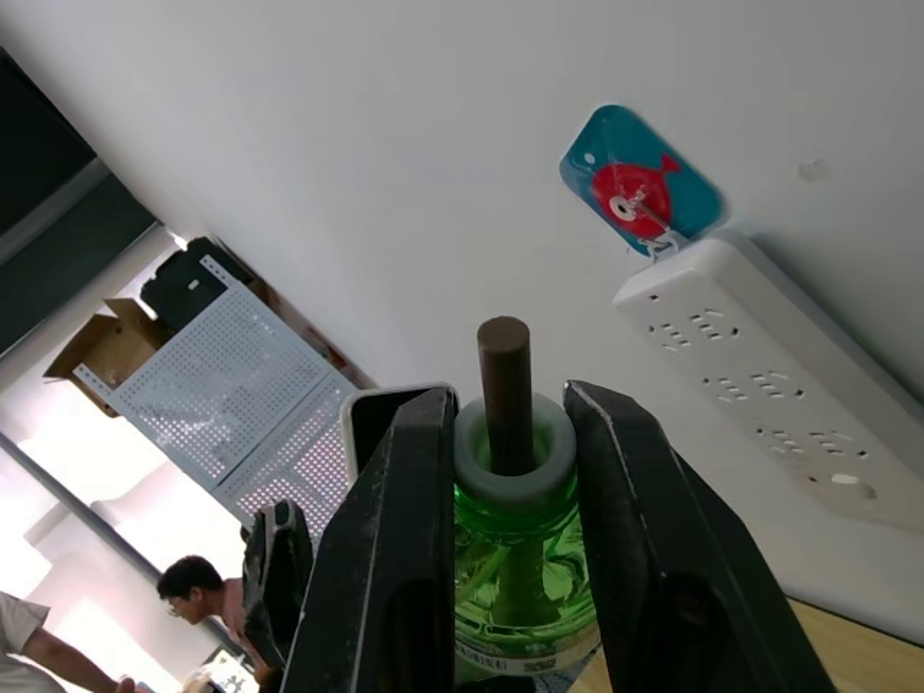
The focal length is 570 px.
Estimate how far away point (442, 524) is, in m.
0.065
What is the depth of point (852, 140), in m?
0.181
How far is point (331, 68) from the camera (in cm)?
39.9
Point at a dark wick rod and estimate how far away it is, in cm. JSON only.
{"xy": [503, 371], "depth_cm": 7.9}
